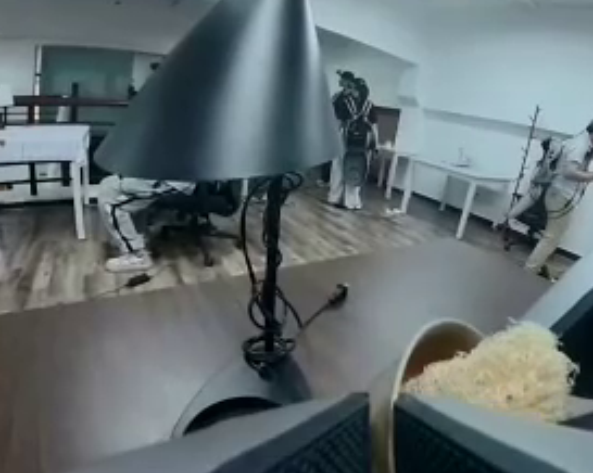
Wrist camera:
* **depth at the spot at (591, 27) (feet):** 7.2
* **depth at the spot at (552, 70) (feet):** 8.7
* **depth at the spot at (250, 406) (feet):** 1.1
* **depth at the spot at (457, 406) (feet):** 0.3
